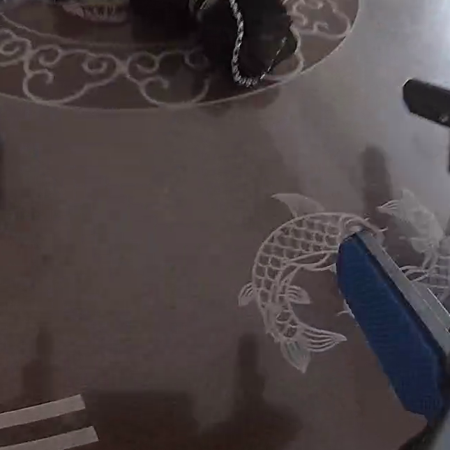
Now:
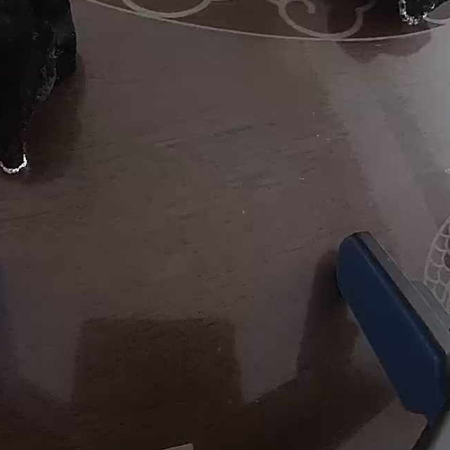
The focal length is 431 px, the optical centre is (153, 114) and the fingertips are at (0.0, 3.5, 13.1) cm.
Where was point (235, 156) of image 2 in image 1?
[103, 200]
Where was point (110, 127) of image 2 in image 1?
[19, 184]
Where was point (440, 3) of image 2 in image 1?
[276, 64]
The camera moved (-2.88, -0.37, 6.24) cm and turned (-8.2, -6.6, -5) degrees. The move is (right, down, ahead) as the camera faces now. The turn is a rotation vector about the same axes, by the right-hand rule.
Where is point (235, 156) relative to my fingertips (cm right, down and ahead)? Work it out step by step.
Same point in image 1: (103, 200)
Lens distortion: small
Without the rotation = (103, 200) rotated by (8.2, 6.6, 5) degrees = (149, 134)
Shift in x = 149 - 235 = -86 px
Pixels from centre = 149 - 153 = -4 px
Depth = (focal length · move right - pixels from centre · move ahead) / shift = (431 · (-2.88) - (-4) · 6.24) / (-86) = (-1241.28 - (-24.96)) / (-86) = -1216.32 / (-86) = 14.1 cm
Right of the camera = (x - centre x) · depth / focal length = (235 - 153) · 14.1 / 431 = 2.7 cm
Down from the camera = (y - centre y) · depth / focal length = (156 - 114) · 14.1 / 431 = 1.4 cm
Offset = (right, down, depth) - fingertips = (2.7, 1.4, 14.1) - (0.0, 3.5, 13.1) = (2.7, -2.1, 1.0) cm
Between the fingers? no
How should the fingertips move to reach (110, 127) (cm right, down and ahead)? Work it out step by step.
Same point in image 1: (19, 184)
Lens distortion: too large to triangulate
Depth ≈ 14.0 cm
Right of the camera = (x - centre x) · depth / focal length = (110 - 153) · 14.0 / 431 = -1.4 cm
Down from the camera = (y - centre y) · depth / focal length = (127 - 114) · 14.0 / 431 = 0.4 cm
Offset = (right, down, depth) - fingertips = (-1.4, 0.4, 14.0) - (0.0, 3.5, 13.1) = (-1.4, -3.1, 0.9) cm
Between the fingers? no
